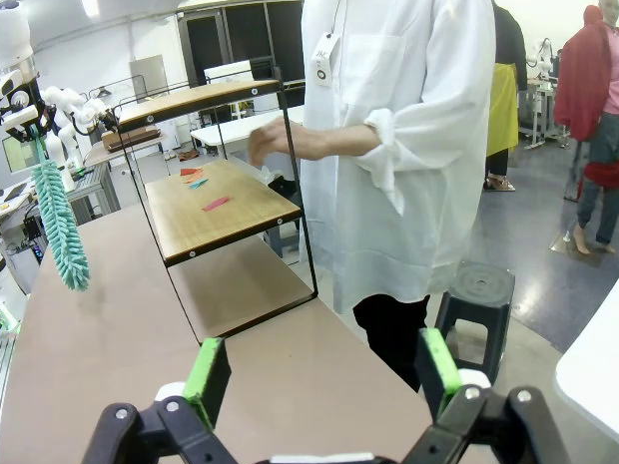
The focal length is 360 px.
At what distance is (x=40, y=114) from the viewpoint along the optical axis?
58.8 cm

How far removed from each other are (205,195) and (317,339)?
324mm

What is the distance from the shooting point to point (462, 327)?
1.471 meters

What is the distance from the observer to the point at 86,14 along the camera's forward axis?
3.801 m

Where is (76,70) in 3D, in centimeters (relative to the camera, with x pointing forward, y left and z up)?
(456.4, 379.8, 266.5)

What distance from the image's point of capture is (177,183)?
28.33 inches

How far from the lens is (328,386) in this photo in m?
0.422

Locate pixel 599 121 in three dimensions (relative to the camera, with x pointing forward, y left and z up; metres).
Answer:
(1.435, -1.589, 0.616)

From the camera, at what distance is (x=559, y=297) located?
4.895ft

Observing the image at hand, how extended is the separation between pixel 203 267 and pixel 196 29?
652.4 centimetres

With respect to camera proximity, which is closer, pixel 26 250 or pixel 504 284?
pixel 504 284

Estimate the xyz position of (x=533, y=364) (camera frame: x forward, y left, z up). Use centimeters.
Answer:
(120.3, -92.4, -54.1)

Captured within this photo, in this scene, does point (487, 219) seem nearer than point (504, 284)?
No

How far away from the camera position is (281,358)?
0.477 m

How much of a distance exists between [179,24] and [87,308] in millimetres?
6355

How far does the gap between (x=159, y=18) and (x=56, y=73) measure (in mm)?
2006

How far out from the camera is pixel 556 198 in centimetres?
240.9

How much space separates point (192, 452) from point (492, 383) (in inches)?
54.67

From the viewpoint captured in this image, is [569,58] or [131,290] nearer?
[131,290]

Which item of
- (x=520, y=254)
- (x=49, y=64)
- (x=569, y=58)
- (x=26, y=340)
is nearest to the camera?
(x=26, y=340)

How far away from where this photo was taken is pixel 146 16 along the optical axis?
16.242ft

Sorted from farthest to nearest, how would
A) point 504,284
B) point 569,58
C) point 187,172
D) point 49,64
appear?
1. point 49,64
2. point 569,58
3. point 504,284
4. point 187,172

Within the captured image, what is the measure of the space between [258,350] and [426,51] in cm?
52.1
